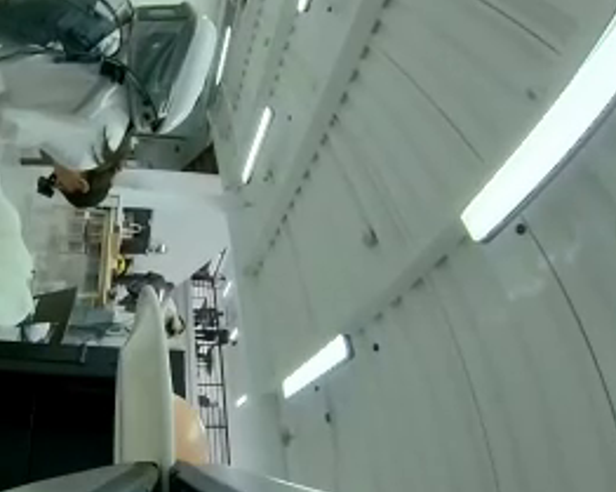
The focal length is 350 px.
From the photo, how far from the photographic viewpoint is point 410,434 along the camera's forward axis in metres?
2.432

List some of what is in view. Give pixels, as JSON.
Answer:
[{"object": "plate", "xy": [144, 380]}]

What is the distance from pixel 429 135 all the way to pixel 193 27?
2.258 m

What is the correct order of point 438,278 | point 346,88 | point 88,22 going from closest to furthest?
1. point 88,22
2. point 438,278
3. point 346,88

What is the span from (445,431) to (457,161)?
1725mm

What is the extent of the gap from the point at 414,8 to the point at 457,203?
1760 millimetres

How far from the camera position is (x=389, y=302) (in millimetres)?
2795

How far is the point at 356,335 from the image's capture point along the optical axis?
3204 millimetres

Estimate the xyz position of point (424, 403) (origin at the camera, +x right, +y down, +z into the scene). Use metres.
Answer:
(0.839, 1.026, 2.407)

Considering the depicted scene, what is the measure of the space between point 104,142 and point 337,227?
3034mm

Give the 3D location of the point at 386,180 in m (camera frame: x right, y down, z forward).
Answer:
(0.672, -0.550, 3.185)

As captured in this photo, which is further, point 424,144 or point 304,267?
point 304,267

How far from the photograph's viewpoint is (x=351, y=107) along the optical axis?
148.37 inches

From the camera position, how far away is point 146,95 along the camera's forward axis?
90.2 cm

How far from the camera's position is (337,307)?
3.551 metres

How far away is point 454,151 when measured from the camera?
8.412 ft

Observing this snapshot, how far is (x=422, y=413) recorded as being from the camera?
2397 mm

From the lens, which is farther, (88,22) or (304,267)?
(304,267)
